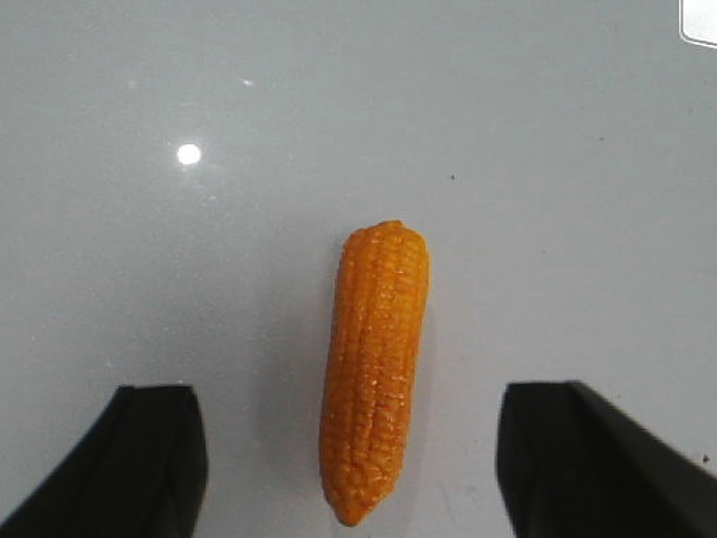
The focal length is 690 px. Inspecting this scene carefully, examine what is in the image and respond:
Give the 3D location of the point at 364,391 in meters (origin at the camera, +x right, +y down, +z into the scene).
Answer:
(0.003, 0.052, 0.297)

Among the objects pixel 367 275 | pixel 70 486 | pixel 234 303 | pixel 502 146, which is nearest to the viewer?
pixel 70 486

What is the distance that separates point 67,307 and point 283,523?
0.483ft

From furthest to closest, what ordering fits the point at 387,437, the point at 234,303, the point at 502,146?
the point at 502,146, the point at 234,303, the point at 387,437

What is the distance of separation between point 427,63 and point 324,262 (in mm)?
146

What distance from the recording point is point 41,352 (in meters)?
0.33

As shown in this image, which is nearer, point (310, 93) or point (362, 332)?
point (362, 332)

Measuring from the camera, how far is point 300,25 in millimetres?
419

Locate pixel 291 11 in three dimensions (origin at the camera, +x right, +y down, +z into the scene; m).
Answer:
(-0.041, -0.159, 0.422)

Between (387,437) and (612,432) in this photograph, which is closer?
(612,432)

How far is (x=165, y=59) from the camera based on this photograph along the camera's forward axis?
1.311ft

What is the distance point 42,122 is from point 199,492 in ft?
1.06

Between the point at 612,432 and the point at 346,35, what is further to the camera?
the point at 346,35

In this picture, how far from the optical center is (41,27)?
399 mm

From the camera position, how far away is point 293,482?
0.32 metres

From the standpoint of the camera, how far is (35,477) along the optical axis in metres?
0.31

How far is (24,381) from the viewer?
1.058ft

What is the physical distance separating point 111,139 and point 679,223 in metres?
0.32

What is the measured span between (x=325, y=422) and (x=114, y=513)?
0.734ft

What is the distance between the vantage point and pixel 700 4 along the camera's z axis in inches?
17.98

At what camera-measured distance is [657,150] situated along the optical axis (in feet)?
1.34

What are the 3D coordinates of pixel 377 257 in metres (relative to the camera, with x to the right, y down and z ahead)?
(0.009, -0.006, 0.318)

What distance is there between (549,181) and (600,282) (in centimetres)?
6.4
